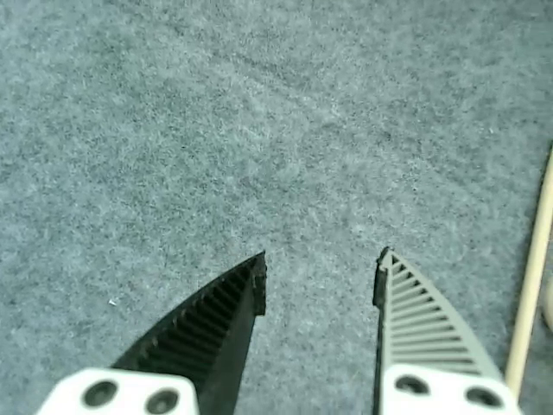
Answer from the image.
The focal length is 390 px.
**Question:** Measure the point at (36,273) to the point at (426,172), straight line. Give it in inches. Roughly is fine.
**Answer:** 7

**Question:** Could you work out the distance between the point at (290,32) and the point at (117,305)? Give it in inches. Roughly is fine.
**Answer:** 6

**Question:** the depth at the point at (340,21)? Give it in inches. Roughly is fine.
**Answer:** 7

**Question:** Tell me the distance from the viewpoint to the point at (426,172). Give it in inches. Roughly is fine.
**Answer:** 7

**Question:** Which is the more faraway one, the point at (36,273) or the point at (120,386)?
**Answer:** point at (36,273)

**Question:** Q: distance between the point at (340,21) and the point at (120,386)? Give it in inches. Roughly is fine.
**Answer:** 7

**Question:** What depth would a depth sensor at the camera report for the point at (290,32)? Give it in inches. Roughly is fine.
**Answer:** 7

